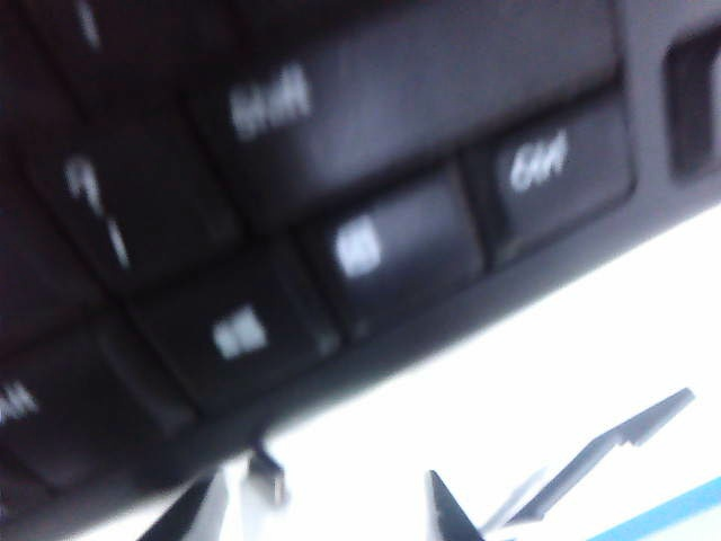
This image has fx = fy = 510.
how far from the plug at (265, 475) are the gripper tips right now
From the end effector fingertips to the plug at (265, 475) it is 0.010 m.
